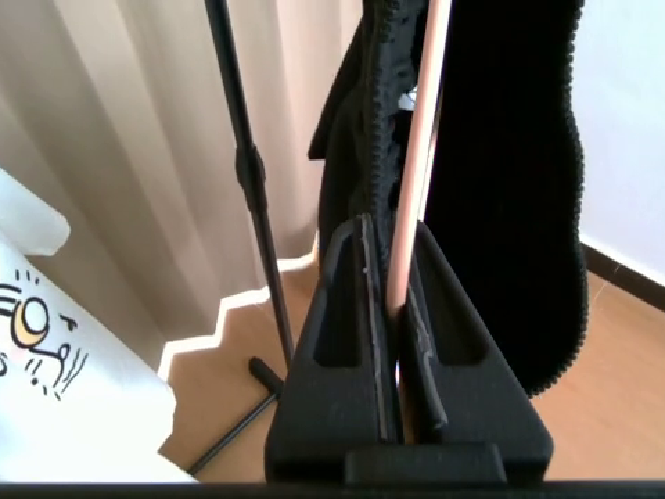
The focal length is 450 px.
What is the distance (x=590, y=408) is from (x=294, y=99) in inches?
43.37

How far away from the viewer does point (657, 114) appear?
1005 millimetres

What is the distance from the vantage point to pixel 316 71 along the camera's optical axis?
1.00 metres

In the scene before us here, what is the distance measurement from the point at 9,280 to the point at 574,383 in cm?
129.7

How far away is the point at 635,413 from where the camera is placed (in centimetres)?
113.6

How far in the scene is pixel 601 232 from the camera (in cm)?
128.8

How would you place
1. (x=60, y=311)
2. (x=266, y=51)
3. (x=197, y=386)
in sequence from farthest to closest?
(x=197, y=386) > (x=266, y=51) > (x=60, y=311)

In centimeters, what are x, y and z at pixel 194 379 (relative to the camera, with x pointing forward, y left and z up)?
(127.8, 39.1, -37.0)

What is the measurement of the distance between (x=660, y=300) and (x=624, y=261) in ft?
0.50

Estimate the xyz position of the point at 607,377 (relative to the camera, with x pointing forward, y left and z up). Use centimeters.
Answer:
(120.6, -76.8, -35.8)

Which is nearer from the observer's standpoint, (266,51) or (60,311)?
(60,311)

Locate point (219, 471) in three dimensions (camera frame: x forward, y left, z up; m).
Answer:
(1.095, 0.276, -0.547)

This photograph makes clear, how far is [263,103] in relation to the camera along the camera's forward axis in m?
0.97

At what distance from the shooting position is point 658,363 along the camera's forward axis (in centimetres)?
121.7

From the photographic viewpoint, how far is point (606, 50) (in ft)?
3.28

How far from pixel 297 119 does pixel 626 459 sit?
1.16 m

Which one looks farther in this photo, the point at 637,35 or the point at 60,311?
the point at 637,35

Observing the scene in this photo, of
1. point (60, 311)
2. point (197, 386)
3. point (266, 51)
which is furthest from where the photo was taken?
point (197, 386)

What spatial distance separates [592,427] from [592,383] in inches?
5.07

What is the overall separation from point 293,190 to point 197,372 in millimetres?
591

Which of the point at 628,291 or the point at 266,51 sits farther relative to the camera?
the point at 628,291

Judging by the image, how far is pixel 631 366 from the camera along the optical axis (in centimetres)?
121.9

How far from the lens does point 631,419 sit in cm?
113.0
